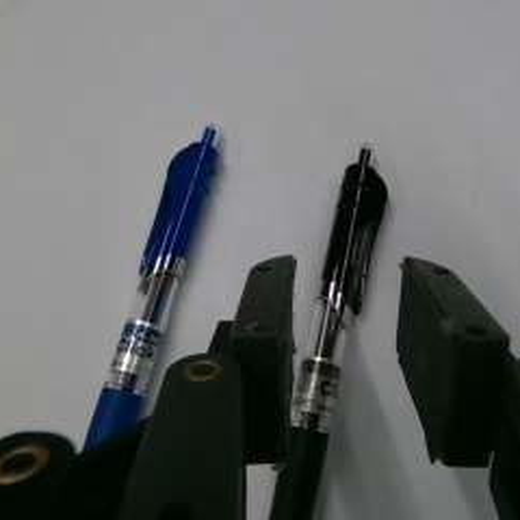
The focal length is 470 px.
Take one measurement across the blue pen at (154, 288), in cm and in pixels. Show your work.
True span ≈ 1.0 cm
Edge pixels: (140, 284), (173, 294)
Apparent span = √((173 − 140)² + (294 − 284)²) = 34 px
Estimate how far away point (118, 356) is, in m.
0.135
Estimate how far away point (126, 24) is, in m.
0.204
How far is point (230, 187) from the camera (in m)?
0.168
